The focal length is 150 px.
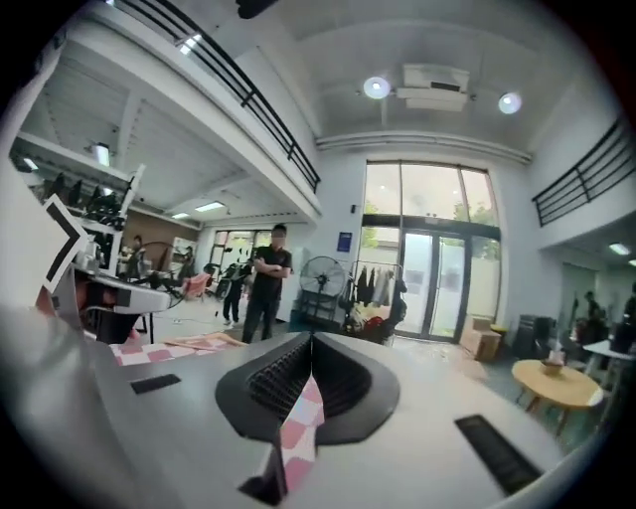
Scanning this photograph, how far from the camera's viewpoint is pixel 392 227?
3216mm

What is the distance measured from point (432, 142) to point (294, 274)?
4.68 metres

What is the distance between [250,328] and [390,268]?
2725 mm

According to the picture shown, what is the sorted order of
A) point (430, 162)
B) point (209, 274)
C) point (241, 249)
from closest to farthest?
point (430, 162)
point (209, 274)
point (241, 249)

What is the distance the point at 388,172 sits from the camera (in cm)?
344.4

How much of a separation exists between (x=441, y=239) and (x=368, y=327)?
8.460ft

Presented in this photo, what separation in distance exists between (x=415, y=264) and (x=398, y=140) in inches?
120.63

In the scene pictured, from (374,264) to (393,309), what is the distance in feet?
3.24

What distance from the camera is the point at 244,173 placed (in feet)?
6.97

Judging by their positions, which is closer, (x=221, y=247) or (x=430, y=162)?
(x=430, y=162)

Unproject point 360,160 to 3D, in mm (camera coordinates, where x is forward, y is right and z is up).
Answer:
(3541, 1277, 2693)

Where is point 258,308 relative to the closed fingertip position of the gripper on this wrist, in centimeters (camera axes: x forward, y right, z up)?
(141.1, -57.7, -47.6)

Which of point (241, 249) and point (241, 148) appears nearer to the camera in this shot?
point (241, 148)

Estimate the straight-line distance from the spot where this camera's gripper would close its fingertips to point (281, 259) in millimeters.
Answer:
1585

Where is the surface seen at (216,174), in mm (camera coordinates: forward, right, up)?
(2240, -1773, 1556)

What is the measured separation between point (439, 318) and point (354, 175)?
3.98 m

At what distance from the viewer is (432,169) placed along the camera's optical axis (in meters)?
3.00

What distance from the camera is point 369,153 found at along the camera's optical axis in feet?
11.35

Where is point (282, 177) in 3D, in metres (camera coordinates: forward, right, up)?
(2.209, -0.491, 1.322)

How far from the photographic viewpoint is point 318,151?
3792 millimetres

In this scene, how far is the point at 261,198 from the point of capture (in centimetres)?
316.3

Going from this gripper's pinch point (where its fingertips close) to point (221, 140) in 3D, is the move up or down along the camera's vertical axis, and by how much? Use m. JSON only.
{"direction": "up", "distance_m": 1.356}

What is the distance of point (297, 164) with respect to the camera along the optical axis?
290.0 cm

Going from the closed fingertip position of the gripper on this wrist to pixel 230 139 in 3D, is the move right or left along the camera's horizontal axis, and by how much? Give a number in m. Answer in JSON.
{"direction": "left", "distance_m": 0.923}

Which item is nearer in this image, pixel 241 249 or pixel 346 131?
pixel 346 131

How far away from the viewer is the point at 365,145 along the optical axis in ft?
10.79

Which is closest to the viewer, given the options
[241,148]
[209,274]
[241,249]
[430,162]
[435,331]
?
[241,148]
